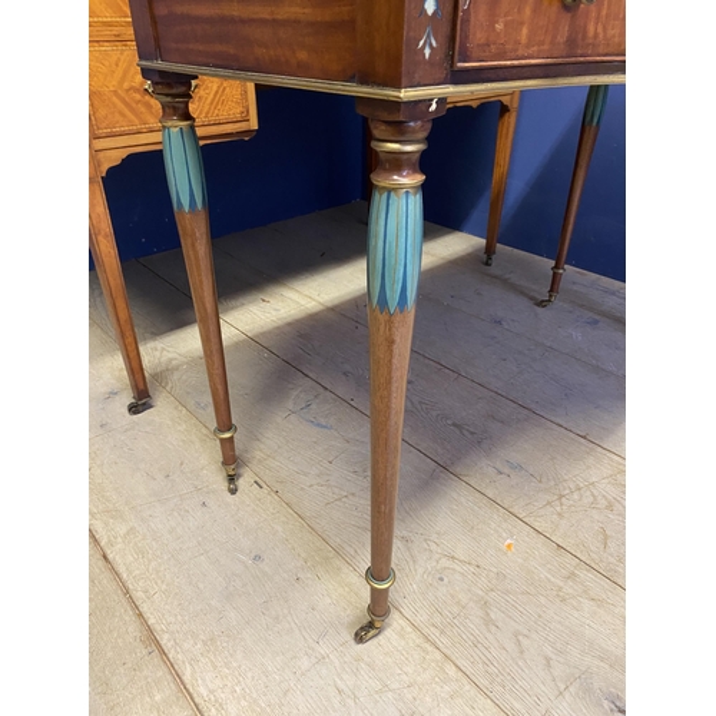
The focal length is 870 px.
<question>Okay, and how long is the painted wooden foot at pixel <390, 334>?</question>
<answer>~21.3 inches</answer>
